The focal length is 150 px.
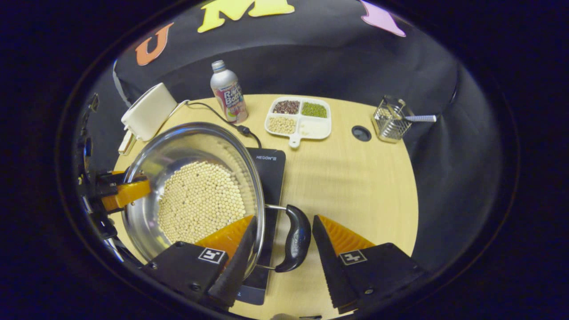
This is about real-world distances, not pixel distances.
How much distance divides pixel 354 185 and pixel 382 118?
211 mm

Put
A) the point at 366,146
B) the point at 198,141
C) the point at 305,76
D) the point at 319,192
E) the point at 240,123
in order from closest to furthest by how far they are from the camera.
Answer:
the point at 198,141, the point at 319,192, the point at 366,146, the point at 240,123, the point at 305,76

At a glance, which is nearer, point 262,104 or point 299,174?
point 299,174

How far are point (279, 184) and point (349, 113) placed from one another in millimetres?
307

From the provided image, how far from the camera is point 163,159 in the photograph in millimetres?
179

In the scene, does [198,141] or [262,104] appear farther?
[262,104]

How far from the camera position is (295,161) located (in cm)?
28.5

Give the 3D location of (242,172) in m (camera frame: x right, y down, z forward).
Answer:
(-0.054, 0.012, 0.170)

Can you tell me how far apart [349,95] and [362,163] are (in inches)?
14.18

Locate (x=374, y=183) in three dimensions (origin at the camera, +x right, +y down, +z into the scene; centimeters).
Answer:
(18.0, 4.7, 25.2)

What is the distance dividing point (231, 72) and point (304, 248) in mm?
351

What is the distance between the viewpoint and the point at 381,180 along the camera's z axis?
0.255m

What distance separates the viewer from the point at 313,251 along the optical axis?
7.59 inches

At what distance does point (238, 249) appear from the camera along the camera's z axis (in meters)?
0.075

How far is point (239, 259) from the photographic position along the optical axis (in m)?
0.068

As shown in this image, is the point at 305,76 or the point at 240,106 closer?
the point at 240,106

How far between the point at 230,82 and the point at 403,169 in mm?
451

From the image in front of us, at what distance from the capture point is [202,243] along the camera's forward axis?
0.243ft

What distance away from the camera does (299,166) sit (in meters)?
0.277

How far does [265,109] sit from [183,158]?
272mm

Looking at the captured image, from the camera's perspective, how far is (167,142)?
170 mm

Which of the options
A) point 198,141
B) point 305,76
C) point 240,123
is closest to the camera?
point 198,141

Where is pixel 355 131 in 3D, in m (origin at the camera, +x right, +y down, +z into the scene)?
(0.172, -0.091, 0.322)
